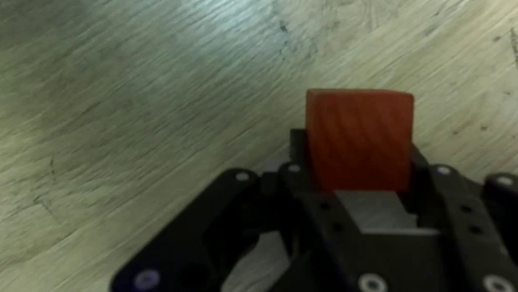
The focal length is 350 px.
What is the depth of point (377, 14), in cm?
17.0
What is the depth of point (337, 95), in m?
0.135
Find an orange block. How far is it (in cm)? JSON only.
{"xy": [360, 139], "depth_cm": 13.7}
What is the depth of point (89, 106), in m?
0.164
